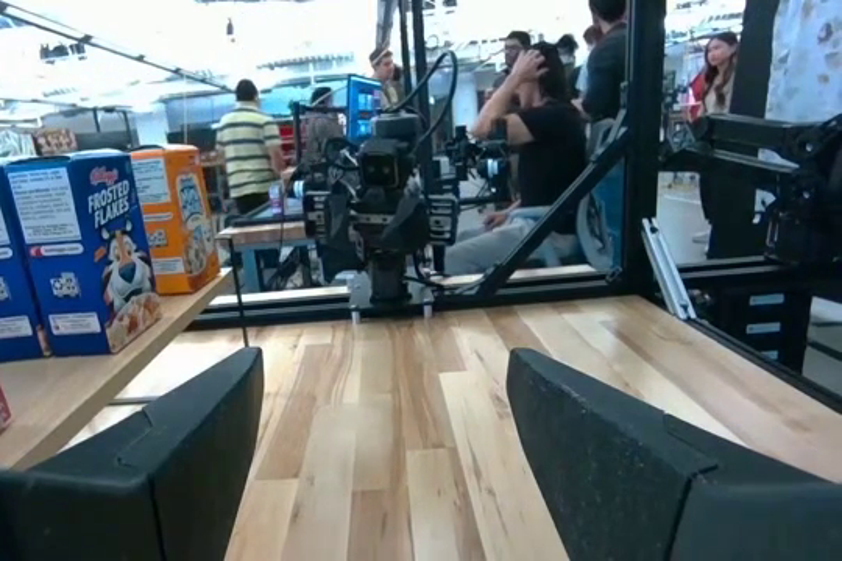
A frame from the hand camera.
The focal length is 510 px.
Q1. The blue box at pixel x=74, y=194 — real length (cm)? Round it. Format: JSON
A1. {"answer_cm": 12}

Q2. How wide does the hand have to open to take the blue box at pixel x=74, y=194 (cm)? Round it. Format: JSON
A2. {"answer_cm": 8}

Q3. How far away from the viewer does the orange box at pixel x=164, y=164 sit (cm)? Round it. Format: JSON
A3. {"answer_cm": 38}

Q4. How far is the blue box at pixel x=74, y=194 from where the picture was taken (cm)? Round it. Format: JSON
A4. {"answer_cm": 29}

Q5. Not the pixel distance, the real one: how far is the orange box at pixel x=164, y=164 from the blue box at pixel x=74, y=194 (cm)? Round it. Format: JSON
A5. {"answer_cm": 10}

